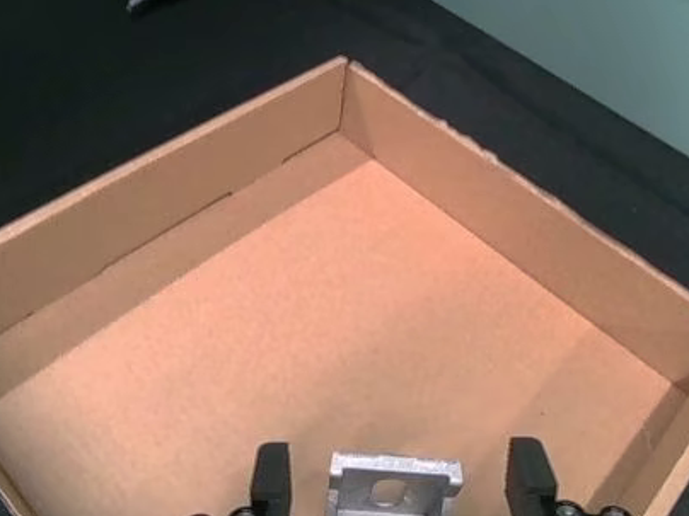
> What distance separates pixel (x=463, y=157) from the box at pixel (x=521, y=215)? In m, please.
Roughly 0.033 m.
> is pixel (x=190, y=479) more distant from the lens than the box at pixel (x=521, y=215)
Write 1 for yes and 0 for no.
0
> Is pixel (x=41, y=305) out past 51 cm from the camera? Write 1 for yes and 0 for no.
0
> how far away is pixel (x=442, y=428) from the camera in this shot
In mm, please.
Roughly 234 mm.
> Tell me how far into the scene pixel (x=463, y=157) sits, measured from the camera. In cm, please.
Roughly 27.5 cm.
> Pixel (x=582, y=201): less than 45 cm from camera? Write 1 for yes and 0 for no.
1
